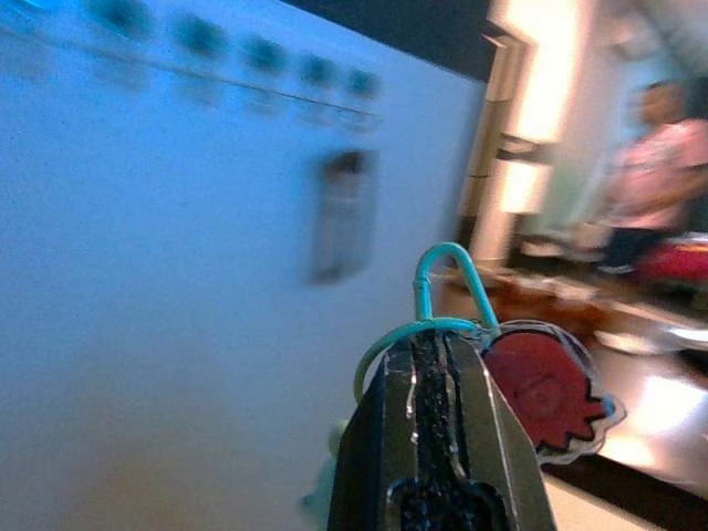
When you look at this photo, can you tell me which of the two, the point at x=303, y=69 or the point at x=422, y=378, is positioned farther away from the camera that took it?

the point at x=303, y=69

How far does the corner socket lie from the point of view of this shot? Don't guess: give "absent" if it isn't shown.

absent

